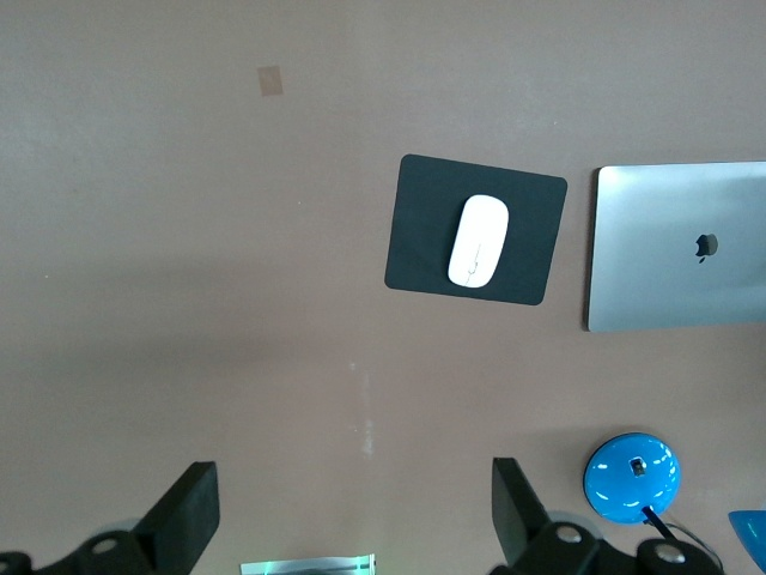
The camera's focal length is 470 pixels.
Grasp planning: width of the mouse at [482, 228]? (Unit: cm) 5.8 centimeters wide.
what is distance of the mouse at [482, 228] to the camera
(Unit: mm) Depth: 553 millimeters.
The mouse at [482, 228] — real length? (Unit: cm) About 11.1 centimeters.
